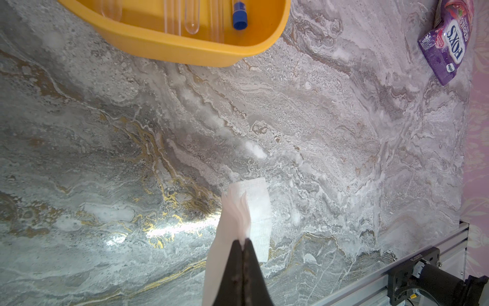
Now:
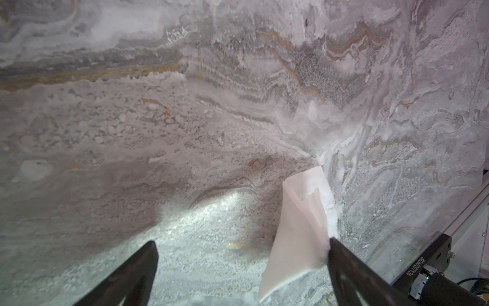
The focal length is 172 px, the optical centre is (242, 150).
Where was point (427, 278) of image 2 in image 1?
[424, 265]
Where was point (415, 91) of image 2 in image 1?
[423, 132]
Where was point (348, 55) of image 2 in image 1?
[398, 98]
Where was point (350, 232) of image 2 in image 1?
[385, 196]
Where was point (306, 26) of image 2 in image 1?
[386, 79]
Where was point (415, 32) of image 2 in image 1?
[424, 102]
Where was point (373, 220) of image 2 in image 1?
[396, 198]
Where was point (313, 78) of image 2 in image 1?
[384, 100]
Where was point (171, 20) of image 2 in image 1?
[351, 58]
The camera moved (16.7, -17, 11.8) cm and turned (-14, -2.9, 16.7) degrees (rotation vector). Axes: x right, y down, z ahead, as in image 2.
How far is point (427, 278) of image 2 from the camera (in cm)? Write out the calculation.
Match in image 1: (424, 265)
Lens distortion: small, but non-square pixels can throw off triangulation
Depth ≈ 26.6 cm
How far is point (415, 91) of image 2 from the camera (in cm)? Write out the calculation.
Match in image 1: (423, 132)
Lens distortion: small
Corrected for the turn = (423, 132) rotated by (14, 2.9, -16.7) degrees = (441, 22)
Disparity in y = 22 - 91 = -69 px
Pixels from centre = 22 - 150 = -128 px
Depth = (focal length * move down - pixels from centre * move ahead) / disparity = (172 * (-17) - (-128) * 11.8) / (-69) = (-2924 - (-1510.4)) / (-69) = -1413.6 / (-69) = 20.5 cm
